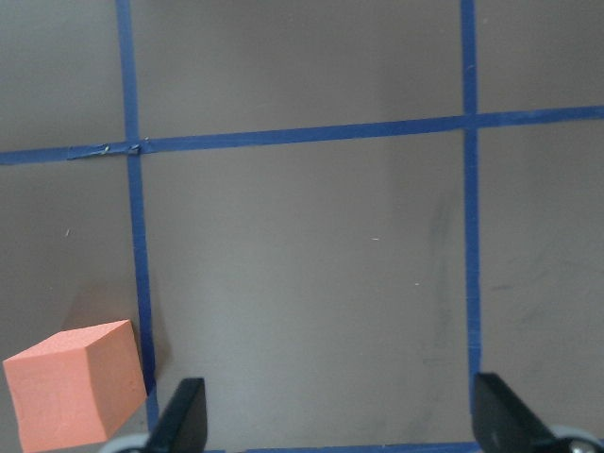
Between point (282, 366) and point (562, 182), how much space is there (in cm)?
24.0

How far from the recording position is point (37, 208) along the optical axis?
330 mm

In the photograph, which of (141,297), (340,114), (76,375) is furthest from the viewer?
(141,297)

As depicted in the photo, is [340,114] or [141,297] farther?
[141,297]

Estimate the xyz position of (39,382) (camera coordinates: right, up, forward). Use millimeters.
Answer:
(-167, -98, 275)

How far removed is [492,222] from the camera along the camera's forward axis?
31.1cm

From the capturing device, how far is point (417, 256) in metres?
0.317

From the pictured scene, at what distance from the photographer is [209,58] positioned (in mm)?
313

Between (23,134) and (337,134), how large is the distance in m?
0.234

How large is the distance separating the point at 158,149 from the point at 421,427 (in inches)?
11.17

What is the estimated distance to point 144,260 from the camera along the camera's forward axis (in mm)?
329

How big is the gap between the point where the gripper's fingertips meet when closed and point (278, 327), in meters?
0.170

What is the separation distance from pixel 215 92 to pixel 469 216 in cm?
20.2

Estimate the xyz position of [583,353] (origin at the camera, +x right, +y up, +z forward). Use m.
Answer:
(0.203, -0.091, 0.315)

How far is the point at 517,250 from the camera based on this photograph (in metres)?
0.312

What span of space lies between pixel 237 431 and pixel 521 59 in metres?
0.340

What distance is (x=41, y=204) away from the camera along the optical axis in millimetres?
330

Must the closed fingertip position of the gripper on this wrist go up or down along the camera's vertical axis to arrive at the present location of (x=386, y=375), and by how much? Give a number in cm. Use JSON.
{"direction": "down", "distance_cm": 5.1}

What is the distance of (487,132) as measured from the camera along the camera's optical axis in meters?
0.306

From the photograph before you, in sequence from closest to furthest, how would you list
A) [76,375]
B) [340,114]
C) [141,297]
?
[76,375] → [340,114] → [141,297]

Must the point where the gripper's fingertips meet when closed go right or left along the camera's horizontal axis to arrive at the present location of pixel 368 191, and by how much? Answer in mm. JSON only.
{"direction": "right", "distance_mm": 35}

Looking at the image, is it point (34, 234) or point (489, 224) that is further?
point (34, 234)

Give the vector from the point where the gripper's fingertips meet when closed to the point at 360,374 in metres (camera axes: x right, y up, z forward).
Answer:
(0.030, -0.051, 0.166)

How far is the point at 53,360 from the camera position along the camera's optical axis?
0.899ft

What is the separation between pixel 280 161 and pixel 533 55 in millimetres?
189

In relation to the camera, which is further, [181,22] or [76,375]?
[181,22]

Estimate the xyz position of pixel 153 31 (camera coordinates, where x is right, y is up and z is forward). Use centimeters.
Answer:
(-10.8, 14.1, 31.4)
